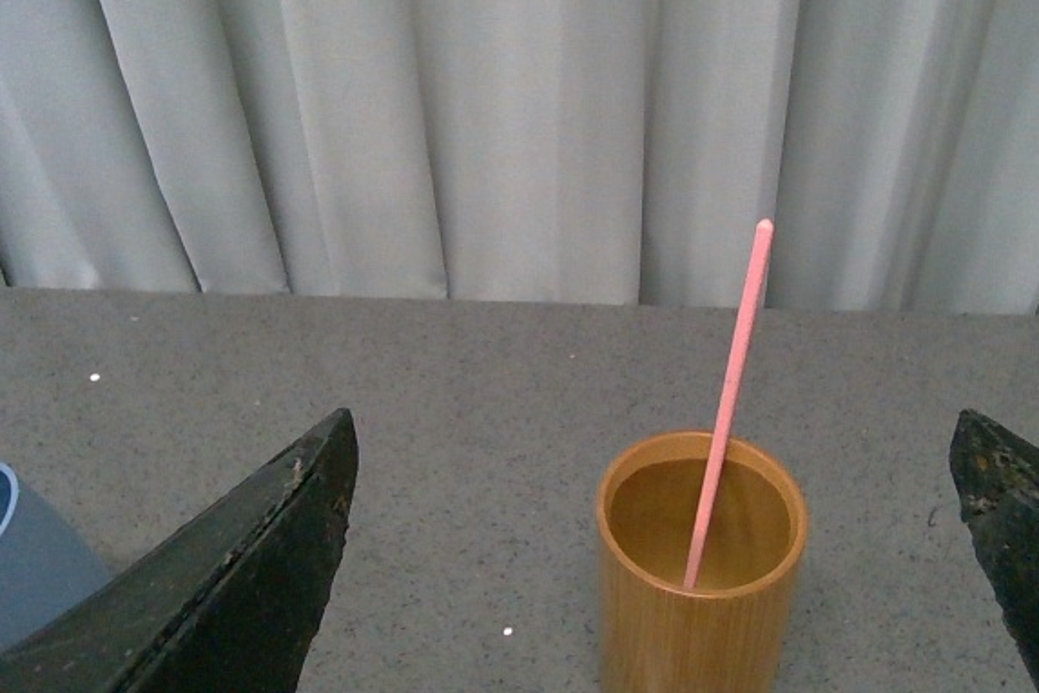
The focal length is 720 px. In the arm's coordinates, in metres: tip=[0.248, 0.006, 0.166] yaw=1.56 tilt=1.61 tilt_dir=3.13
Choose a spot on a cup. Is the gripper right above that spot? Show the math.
Cup: pixel (711, 637)
Spot straight below the gripper: below the image
Gap right in the image ≈ 0.035 m
Gap up in the image ≈ 0.091 m
Image right, in the arm's axes = (cos(yaw), sin(yaw)) = (cos(1.56), sin(1.56)) = (0.011, 1.000)
Image up, in the arm's axes = (-sin(yaw), cos(yaw)) = (-1.000, 0.011)
Move = gap right × image right + gap up × image up = 0.035 × (0.011, 1.000) + 0.091 × (-1.000, 0.011) = (-0.091, 0.036) m
New position = tip + move = (0.248, 0.006) + (-0.091, 0.036) = (0.157, 0.042) m
Length of the move = √((-0.091)² + 0.036²) = 0.098 m
Lined up (within 0.02 m)? 0.098 ≥ 0.02, so no
